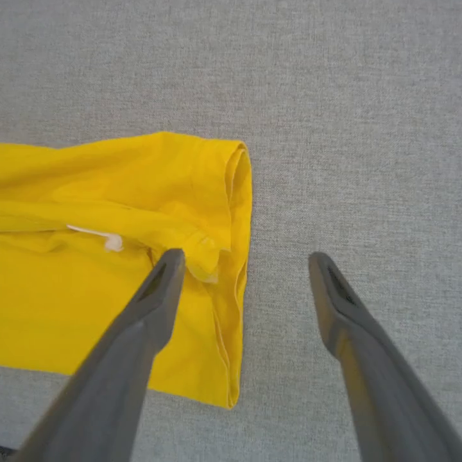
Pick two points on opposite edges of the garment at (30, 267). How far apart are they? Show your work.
True span ≈ 12.5 cm
Edge pixels: (24, 367), (39, 146)
Span in the image = √((39 - 24)² + (367 - 146)²) = 222 px
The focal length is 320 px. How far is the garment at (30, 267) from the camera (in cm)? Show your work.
Depth = focal length × true span / span in the image = 320 × 12.5 / 222 = 18.0 cm
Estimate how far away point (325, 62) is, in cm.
17.6
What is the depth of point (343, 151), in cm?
16.7
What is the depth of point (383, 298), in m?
0.158
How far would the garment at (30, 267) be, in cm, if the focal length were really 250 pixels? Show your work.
Depth = focal length × true span / span in the image = 250 × 12.5 / 222 = 14.1 cm
